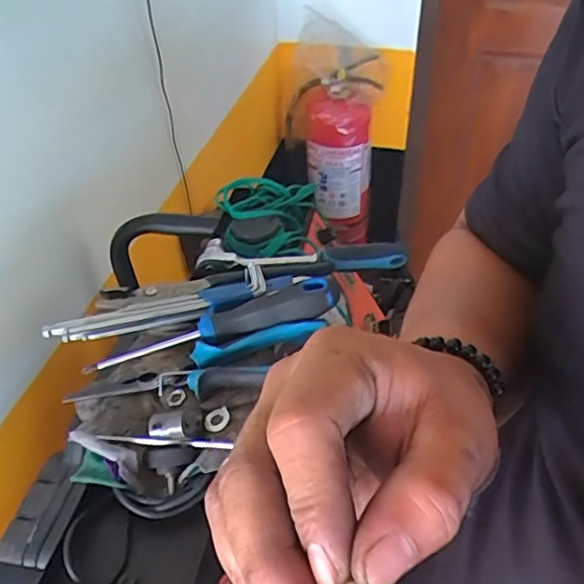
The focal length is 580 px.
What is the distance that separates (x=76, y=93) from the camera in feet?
2.319

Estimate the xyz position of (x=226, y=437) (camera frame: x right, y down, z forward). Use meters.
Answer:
(-0.044, 0.098, 0.390)

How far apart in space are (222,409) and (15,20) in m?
0.335

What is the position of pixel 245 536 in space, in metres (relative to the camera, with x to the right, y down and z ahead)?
(-0.013, 0.070, 0.166)

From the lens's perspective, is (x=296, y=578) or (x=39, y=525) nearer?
(x=296, y=578)

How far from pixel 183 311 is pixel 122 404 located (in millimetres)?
86

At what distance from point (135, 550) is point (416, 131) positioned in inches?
48.66

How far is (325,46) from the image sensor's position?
1.196 meters

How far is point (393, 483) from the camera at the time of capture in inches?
6.64

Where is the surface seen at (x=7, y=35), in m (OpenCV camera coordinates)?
(-0.236, -0.213, 0.479)

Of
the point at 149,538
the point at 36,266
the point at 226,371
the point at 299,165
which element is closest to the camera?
the point at 149,538

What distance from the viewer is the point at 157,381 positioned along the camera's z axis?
417 mm

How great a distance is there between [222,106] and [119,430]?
32.85 inches

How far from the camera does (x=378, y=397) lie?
191 millimetres

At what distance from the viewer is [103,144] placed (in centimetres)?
91.7

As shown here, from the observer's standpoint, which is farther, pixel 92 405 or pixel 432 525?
pixel 92 405

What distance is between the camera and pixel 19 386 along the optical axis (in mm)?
632

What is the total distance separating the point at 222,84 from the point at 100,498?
848mm

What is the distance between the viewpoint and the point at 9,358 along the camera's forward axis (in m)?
0.615

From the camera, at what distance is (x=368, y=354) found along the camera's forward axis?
0.645 feet

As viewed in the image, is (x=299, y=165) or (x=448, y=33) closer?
(x=448, y=33)

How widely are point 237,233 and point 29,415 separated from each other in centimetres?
32.7

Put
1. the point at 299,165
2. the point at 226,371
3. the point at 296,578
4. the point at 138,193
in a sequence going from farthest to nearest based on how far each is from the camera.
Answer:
the point at 299,165, the point at 138,193, the point at 226,371, the point at 296,578
